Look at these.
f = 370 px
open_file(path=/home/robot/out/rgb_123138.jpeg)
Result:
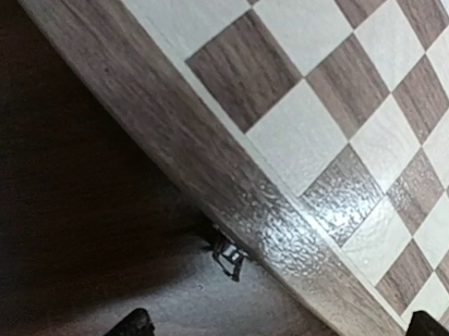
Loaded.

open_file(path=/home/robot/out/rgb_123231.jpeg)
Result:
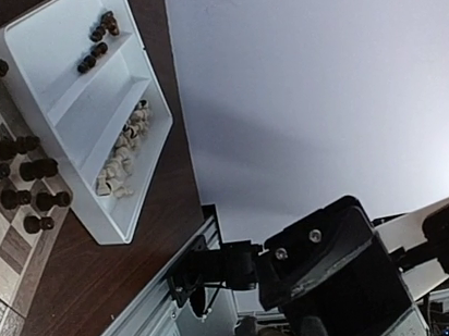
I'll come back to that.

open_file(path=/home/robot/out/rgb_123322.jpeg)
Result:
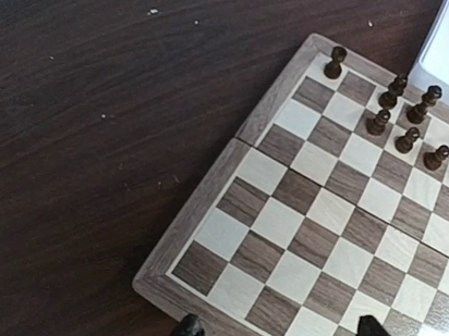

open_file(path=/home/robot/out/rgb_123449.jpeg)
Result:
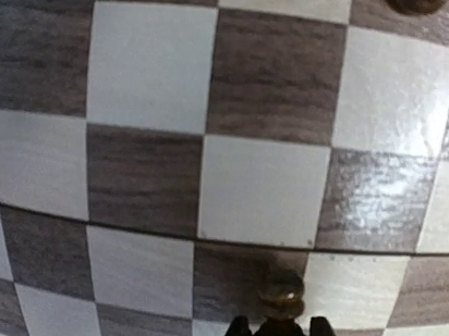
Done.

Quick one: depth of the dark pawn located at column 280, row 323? 8.7 centimetres
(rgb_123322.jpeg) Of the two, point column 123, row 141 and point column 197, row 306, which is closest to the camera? point column 197, row 306
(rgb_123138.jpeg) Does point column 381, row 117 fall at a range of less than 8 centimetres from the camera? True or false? false
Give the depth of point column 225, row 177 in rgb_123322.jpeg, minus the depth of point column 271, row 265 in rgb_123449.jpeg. 18.7 centimetres
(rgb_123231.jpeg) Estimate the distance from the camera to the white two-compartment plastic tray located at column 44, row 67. 36.5 centimetres
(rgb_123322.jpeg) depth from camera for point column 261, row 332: 24.1 centimetres
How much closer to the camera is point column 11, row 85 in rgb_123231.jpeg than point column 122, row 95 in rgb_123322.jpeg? 5.9 centimetres
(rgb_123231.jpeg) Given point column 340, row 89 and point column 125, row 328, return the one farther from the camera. point column 340, row 89
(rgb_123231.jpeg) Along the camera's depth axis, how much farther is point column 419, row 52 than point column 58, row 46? 31.4 centimetres
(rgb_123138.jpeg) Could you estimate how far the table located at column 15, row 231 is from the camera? 12.0 centimetres
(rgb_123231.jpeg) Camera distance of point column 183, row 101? 85.3 centimetres
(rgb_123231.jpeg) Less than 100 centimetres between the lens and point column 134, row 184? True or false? true
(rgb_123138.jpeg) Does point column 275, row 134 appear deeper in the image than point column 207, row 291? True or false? false
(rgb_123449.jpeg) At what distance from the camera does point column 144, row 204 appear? 9.4 centimetres
